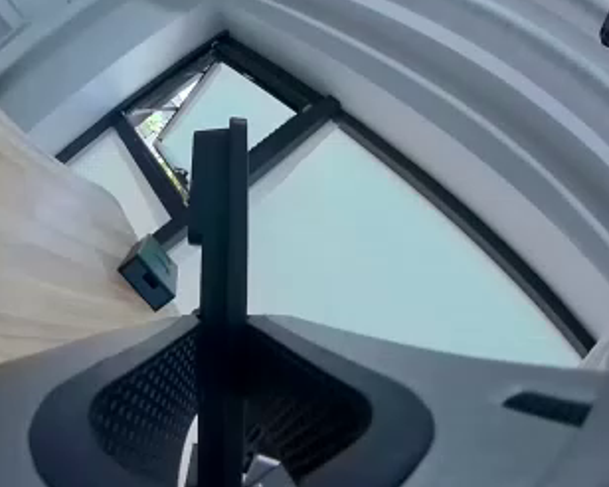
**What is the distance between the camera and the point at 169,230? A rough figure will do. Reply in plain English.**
That's 1.2 metres.

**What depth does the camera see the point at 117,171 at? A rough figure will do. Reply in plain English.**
The depth is 1.4 metres.

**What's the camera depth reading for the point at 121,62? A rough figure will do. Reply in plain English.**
Maybe 1.2 metres.

